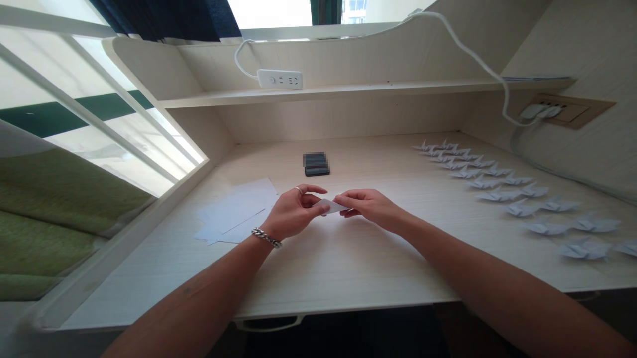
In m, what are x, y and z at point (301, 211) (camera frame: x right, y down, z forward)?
(-0.036, 0.062, 0.234)

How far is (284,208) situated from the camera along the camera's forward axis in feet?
0.77

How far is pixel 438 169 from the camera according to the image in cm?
45.4

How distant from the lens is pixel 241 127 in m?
0.62

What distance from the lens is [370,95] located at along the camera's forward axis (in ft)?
1.85

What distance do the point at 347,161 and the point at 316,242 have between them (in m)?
0.37

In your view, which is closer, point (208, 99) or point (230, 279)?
point (230, 279)

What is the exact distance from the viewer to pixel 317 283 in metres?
0.23

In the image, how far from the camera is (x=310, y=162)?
1.607 ft

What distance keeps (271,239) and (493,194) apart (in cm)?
48.1

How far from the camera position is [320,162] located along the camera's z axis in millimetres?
491

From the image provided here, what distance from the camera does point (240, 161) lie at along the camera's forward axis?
0.55 meters

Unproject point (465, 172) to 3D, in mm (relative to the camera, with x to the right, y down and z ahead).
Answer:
(369, -24, 414)

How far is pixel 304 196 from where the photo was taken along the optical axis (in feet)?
0.91

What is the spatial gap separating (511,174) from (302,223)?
0.53m

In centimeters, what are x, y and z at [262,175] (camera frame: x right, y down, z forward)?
(-18.7, -1.7, 46.6)

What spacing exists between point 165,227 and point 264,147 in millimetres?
451

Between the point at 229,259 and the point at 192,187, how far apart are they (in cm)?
35.2

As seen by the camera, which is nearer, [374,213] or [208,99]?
[374,213]

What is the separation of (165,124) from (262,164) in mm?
319
